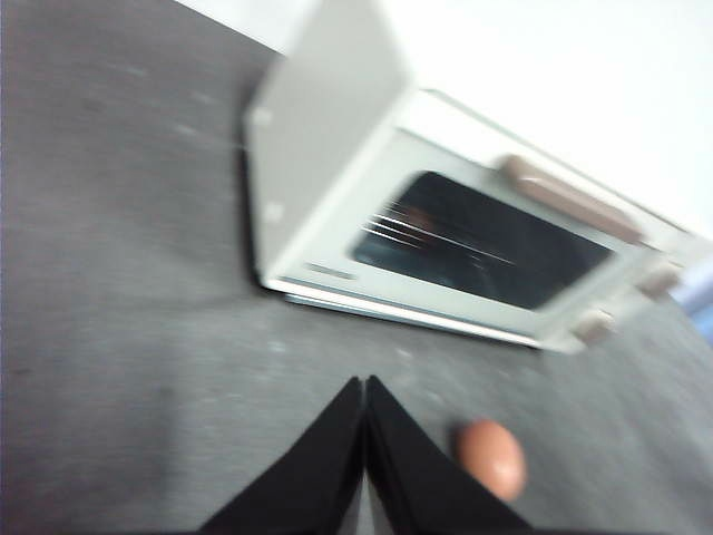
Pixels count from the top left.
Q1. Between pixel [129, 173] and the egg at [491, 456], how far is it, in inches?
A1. 13.4 inches

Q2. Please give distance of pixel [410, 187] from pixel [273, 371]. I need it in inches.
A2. 6.1 inches

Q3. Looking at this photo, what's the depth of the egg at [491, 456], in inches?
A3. 14.4 inches

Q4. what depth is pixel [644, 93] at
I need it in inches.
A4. 31.0 inches

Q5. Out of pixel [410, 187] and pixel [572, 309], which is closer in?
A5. pixel [410, 187]

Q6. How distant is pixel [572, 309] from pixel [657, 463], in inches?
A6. 9.3 inches

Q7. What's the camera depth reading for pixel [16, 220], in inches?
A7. 12.1 inches

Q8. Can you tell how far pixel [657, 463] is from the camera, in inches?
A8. 22.2 inches

